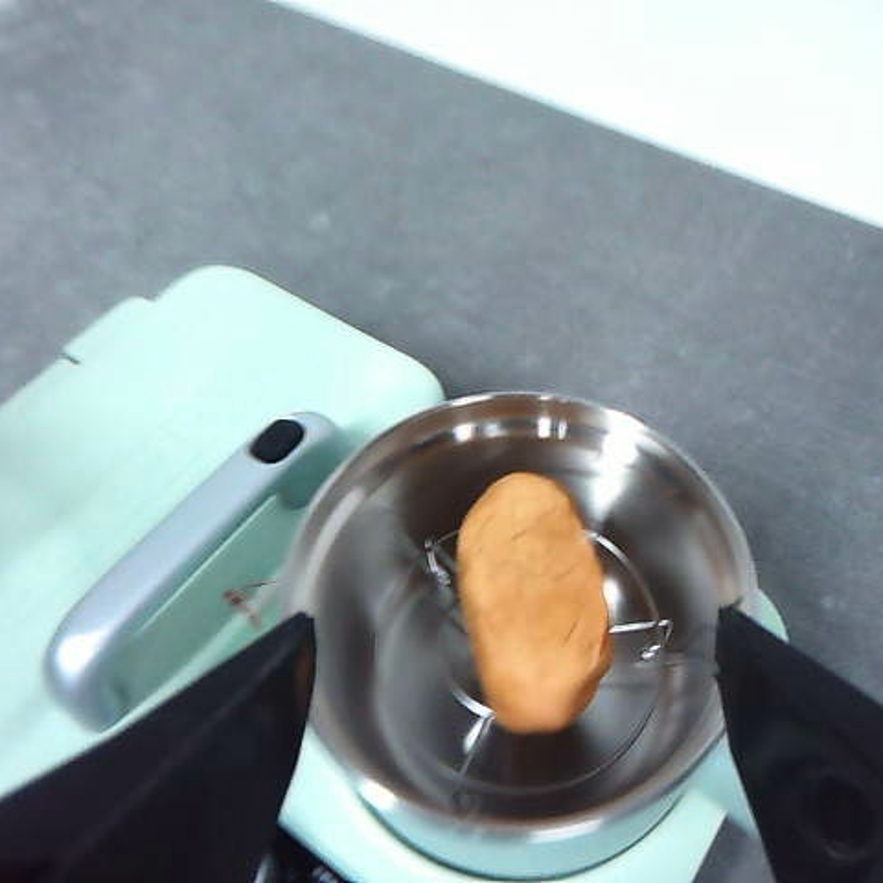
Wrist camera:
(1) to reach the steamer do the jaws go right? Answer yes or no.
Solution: yes
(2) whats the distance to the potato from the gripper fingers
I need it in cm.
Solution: 15.0 centimetres
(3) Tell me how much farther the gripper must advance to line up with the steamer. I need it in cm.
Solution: 16.4 centimetres
